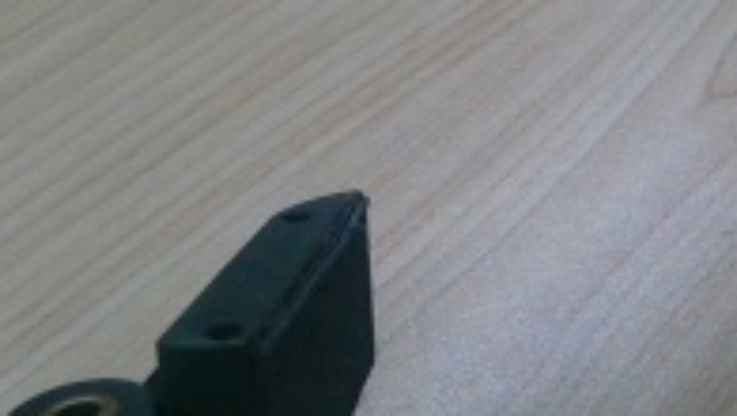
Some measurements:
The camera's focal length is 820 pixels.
1. How far would I have to move to get from point (349, 243) to point (425, 88) in a straight line, in inches? A rough figure will do.
3 inches
2. Tell me the distance from the camera to point (115, 85).
A: 2 inches
B: 4 inches
C: 8 inches
C: 8 inches
3. Looking at this photo, what's the depth of point (187, 96)?
A: 15 inches
B: 31 inches
C: 64 inches
D: 7 inches
D: 7 inches
4. Which lies at the greater depth: point (425, 88) or point (39, 17)?
A: point (425, 88)
B: point (39, 17)
B: point (39, 17)
5. Guess how far point (311, 327) is from the lens.
A: 2 inches
B: 3 inches
B: 3 inches
6. What's the distance to point (633, 175) from the camera position?
A: 10 inches
B: 6 inches
C: 16 inches
D: 27 inches
B: 6 inches
